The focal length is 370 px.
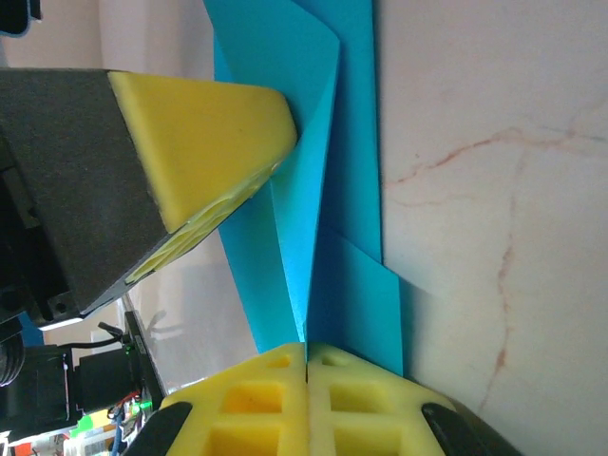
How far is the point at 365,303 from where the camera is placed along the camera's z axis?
0.08 m

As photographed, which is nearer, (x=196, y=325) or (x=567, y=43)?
(x=567, y=43)

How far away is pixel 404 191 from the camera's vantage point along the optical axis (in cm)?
7.4

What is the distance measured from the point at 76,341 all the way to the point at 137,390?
35.6 cm

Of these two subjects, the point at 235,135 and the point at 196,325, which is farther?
the point at 196,325

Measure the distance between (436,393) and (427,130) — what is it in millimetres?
47

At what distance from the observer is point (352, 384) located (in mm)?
71

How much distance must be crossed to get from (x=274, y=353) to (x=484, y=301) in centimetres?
4.5

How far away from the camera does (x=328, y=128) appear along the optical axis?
8.3 centimetres

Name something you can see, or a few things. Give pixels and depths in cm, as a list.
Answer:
- folded paper (313, 190): 8.8 cm

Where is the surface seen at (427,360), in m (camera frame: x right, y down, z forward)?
(0.024, 0.026, 0.073)

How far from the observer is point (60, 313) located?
0.10 metres

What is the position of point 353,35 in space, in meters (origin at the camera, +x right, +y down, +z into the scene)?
(0.011, -0.040, 0.078)

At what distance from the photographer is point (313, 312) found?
95 mm

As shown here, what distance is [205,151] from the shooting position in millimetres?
83

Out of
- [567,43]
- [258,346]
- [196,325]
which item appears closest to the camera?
[567,43]

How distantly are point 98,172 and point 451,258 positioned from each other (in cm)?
7.4

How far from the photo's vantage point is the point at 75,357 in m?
0.41
